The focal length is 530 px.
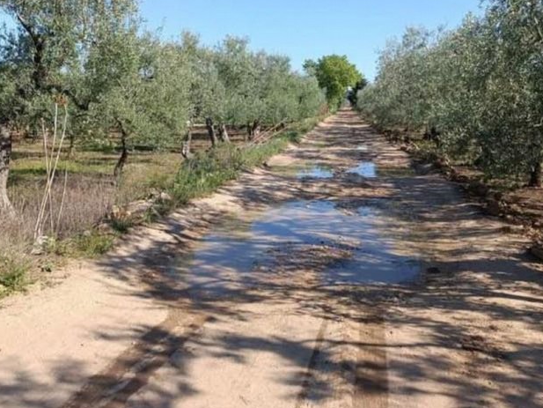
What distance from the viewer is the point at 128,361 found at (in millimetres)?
5561

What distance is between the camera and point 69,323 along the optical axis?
640 centimetres

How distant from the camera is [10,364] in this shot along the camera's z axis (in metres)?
5.31

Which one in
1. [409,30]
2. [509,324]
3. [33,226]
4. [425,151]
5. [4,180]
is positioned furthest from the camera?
[409,30]

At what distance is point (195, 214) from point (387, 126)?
4356cm

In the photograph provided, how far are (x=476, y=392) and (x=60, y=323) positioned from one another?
4682mm

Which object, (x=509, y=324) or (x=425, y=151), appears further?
(x=425, y=151)

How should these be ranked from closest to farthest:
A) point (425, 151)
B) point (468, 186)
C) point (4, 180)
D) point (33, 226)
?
point (33, 226), point (4, 180), point (468, 186), point (425, 151)

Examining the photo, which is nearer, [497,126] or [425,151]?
[497,126]

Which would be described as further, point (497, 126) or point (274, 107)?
point (274, 107)

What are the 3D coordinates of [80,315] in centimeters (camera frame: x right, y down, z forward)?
(-238, 139, 668)

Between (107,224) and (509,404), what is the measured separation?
8.00m

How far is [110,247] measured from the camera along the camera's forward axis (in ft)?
31.0

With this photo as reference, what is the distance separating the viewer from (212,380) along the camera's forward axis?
521 cm

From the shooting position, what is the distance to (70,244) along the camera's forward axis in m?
9.11

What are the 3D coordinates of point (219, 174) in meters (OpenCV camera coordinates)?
(-1.85, -1.04, 18.90)

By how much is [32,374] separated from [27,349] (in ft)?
1.92

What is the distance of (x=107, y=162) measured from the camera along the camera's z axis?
29.9 metres

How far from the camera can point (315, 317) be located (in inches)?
275

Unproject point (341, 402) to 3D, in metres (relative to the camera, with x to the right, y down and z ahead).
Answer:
(0.63, 1.80, 4.80)

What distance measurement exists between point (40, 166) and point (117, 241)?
64.5 feet

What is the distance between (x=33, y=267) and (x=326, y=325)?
442 centimetres

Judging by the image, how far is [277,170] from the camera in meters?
24.5
